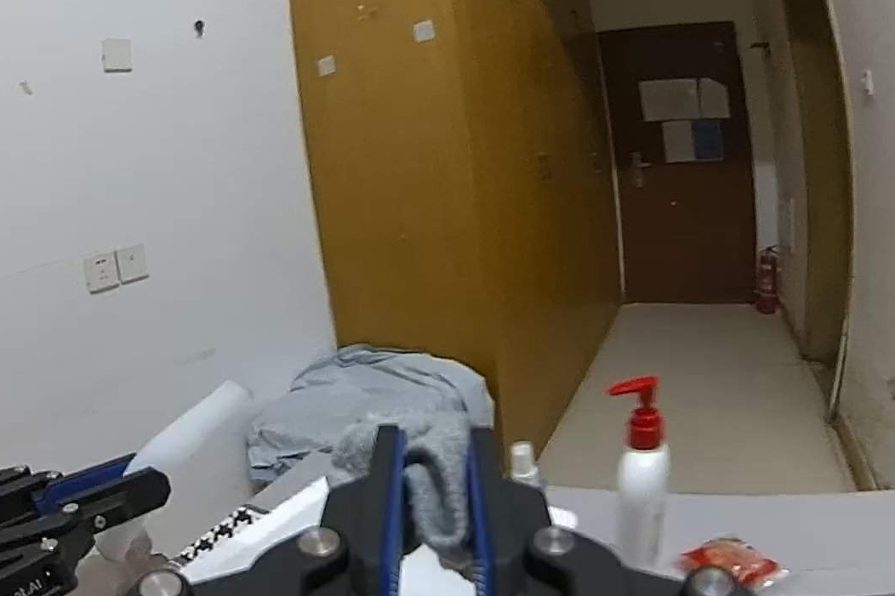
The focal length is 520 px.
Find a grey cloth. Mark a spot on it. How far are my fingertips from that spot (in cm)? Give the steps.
Where the fingertips would meet: pixel (438, 451), depth ≈ 12.9 cm
Grey cloth: pixel (354, 383), depth ≈ 155.3 cm
Forward = object depth − fingertip depth = 155.3 − 12.9 = 142.4 cm
Right of the fingertips ≈ -24.1 cm
Down from the fingertips ≈ 19.2 cm
Total distance = √(forward² + right² + down²) = √(142.4² + (-24.1)² + 19.2²) = 145.7 cm
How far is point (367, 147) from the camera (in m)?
1.531
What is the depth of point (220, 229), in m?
1.347
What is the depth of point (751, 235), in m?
3.169
